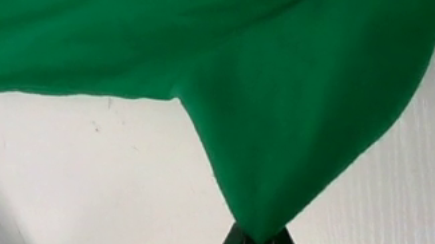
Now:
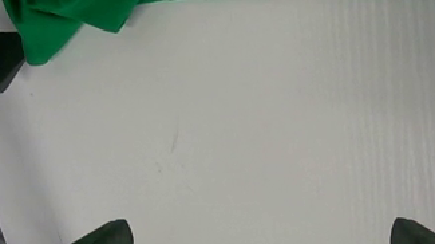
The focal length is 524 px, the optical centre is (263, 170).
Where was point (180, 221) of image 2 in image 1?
[127, 185]
